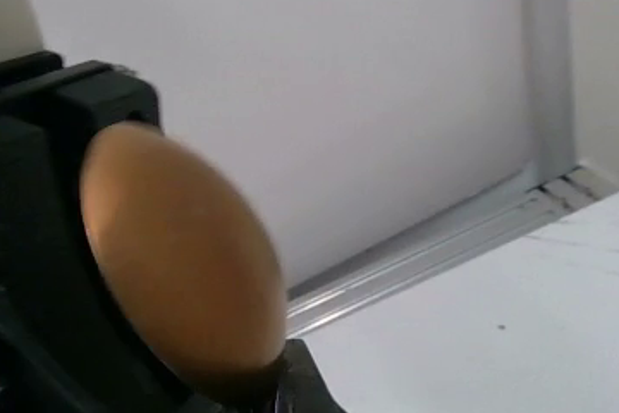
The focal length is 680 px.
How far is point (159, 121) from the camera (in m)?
0.154
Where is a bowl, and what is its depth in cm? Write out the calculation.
Position in the image: (179, 253)
Endpoints: (119, 305), (253, 211)
Apparent span = sqrt((253 - 119)**2 + (305 - 211)**2) = 164 px
True span ~ 2.8 cm
Depth = focal length * true span / apparent span = 680 * 2.8 / 164 = 11.6 cm
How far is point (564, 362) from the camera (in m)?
0.540
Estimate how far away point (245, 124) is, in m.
0.672
